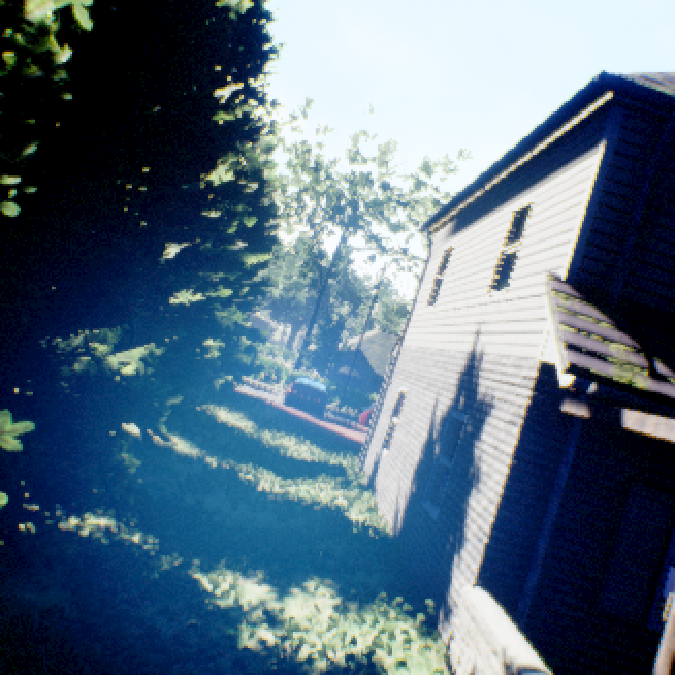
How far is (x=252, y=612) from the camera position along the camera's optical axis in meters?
8.33

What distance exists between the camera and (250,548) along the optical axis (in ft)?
34.2

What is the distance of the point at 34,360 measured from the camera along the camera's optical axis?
892 cm

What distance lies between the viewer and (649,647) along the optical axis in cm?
789

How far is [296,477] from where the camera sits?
15.5m

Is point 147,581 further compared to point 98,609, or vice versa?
point 147,581

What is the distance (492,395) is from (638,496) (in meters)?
2.15

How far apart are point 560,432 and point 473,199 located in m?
7.05

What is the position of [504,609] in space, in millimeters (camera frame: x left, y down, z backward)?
(-1902, 3074, -7769)

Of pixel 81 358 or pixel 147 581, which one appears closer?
pixel 147 581

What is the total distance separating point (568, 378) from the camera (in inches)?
252

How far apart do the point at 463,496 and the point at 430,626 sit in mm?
1631

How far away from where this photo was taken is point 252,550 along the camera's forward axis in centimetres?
1034

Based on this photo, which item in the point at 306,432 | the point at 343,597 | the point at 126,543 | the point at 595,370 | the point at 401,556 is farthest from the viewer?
the point at 306,432

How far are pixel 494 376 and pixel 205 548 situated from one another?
5.03 m

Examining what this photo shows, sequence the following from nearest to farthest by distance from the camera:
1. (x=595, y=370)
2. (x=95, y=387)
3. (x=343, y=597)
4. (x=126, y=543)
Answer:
(x=595, y=370) → (x=343, y=597) → (x=95, y=387) → (x=126, y=543)

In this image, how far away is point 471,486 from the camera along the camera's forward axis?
879 centimetres

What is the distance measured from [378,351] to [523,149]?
188ft

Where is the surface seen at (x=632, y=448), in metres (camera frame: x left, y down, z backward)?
(-3.46, 1.29, -7.86)

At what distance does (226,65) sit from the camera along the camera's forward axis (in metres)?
14.2

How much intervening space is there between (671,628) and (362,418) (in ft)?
92.7

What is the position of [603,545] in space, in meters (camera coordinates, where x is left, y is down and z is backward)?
(-3.08, 2.39, -7.85)

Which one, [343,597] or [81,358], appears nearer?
[343,597]
